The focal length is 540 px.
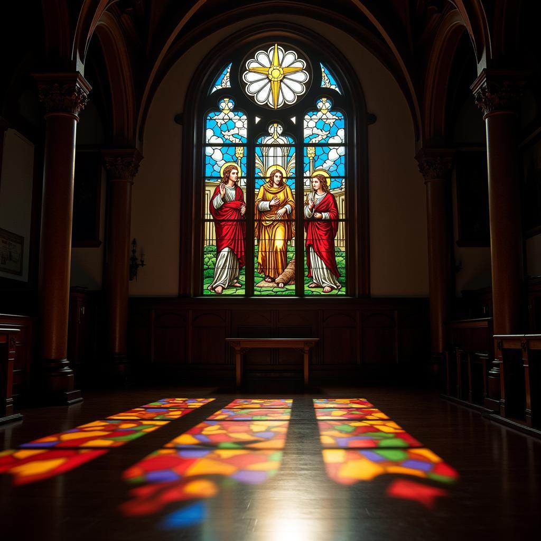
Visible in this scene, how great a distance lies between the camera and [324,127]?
11.3m

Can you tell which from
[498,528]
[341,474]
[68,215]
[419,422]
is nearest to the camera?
[498,528]

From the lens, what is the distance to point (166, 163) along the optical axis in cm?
1097

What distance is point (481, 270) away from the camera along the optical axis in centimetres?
1034

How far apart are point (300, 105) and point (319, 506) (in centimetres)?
974

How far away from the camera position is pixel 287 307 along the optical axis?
34.1ft

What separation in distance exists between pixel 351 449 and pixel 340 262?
680cm

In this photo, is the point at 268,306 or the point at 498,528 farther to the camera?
the point at 268,306

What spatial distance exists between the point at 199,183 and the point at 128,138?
5.36 feet

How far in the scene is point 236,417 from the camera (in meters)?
5.94

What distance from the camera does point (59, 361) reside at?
6.82m

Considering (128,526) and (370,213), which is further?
(370,213)

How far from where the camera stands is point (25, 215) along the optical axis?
983 cm

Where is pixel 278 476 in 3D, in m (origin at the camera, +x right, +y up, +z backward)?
(0.05, -1.31, -3.42)

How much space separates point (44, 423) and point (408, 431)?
3.58 meters

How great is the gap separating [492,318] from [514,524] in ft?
14.5

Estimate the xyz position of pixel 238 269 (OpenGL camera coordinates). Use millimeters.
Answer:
(-653, 27, -10789)

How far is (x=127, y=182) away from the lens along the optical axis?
33.9 ft

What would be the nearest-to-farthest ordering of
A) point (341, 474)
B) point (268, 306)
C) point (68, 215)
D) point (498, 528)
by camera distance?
point (498, 528), point (341, 474), point (68, 215), point (268, 306)

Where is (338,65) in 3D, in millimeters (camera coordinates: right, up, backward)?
(1436, 4308, -11266)

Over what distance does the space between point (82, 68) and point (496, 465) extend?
273 inches

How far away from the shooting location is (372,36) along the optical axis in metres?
11.0
